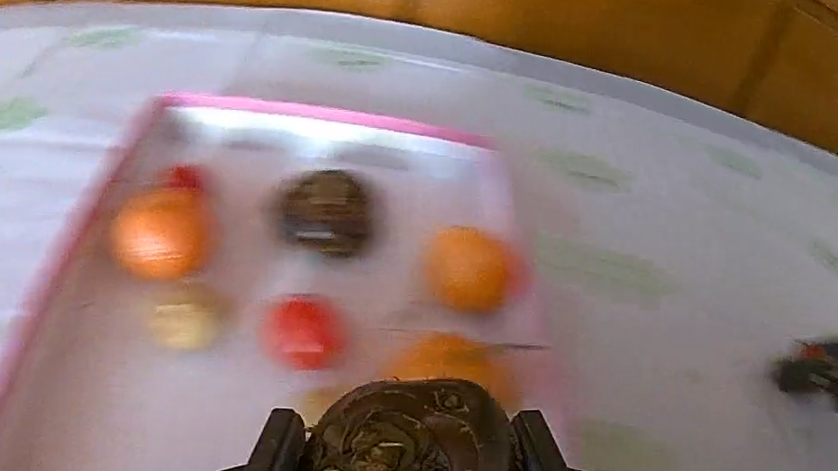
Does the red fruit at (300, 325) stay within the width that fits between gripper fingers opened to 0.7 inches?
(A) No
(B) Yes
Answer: (A)
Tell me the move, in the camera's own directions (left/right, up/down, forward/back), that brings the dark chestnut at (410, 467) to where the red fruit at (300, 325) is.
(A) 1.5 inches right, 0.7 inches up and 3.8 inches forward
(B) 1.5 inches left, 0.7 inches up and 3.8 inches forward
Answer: (B)
